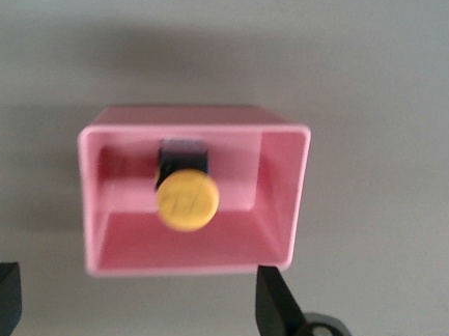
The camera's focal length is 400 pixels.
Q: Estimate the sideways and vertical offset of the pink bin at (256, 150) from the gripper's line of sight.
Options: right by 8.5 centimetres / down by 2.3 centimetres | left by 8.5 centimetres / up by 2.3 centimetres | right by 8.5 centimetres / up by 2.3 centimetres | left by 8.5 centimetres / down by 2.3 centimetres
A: right by 8.5 centimetres / up by 2.3 centimetres
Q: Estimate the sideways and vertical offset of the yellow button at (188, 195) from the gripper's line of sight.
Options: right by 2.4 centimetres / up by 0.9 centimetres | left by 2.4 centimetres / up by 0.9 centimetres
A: right by 2.4 centimetres / up by 0.9 centimetres
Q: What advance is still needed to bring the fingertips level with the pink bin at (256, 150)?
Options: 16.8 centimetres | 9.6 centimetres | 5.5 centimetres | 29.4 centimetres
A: 16.8 centimetres
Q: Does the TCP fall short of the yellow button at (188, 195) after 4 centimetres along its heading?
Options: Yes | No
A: Yes
